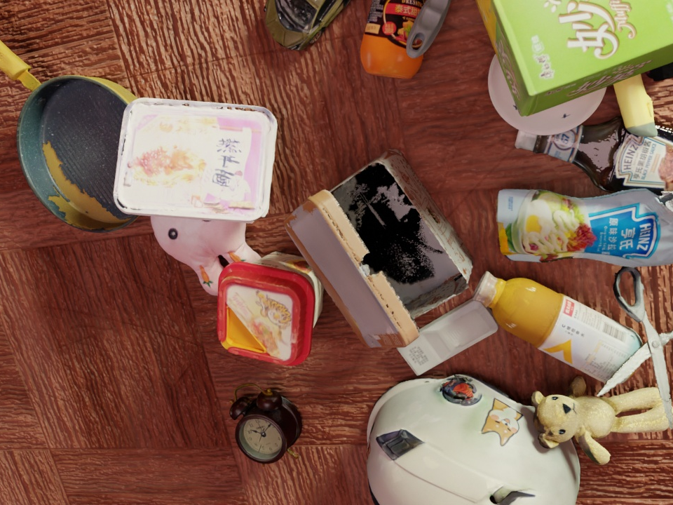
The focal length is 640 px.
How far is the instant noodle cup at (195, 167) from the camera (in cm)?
74.5
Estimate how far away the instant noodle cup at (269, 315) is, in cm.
77.1
